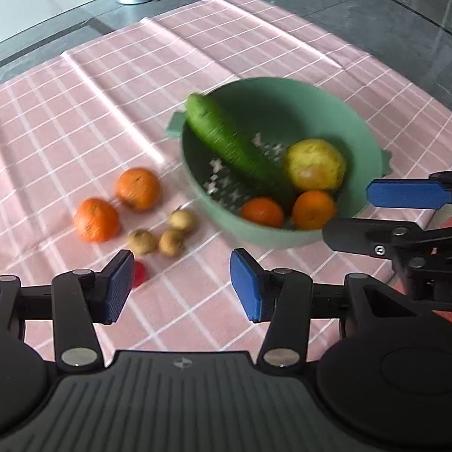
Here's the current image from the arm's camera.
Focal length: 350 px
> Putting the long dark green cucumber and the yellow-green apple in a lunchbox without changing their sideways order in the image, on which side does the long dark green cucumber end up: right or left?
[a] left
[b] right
a
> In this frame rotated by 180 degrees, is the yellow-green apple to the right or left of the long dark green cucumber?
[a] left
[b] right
a
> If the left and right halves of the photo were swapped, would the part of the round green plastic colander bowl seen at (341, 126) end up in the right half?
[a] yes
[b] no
b
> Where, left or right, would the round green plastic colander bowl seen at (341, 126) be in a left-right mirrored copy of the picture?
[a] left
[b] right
a
